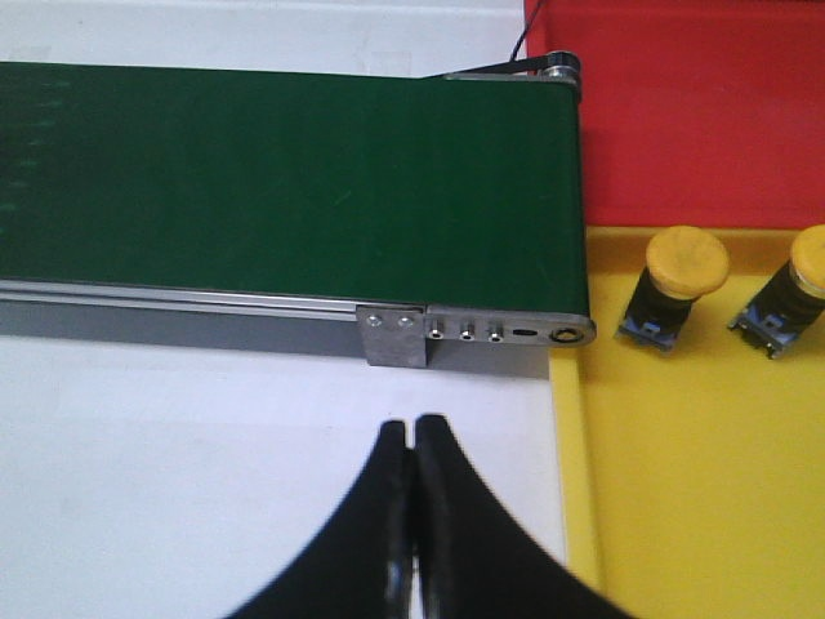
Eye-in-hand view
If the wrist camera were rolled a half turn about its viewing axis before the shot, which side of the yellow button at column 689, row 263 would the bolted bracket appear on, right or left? Right
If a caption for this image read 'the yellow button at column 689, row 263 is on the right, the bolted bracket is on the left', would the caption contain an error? No
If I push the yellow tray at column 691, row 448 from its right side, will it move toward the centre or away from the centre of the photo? Toward the centre
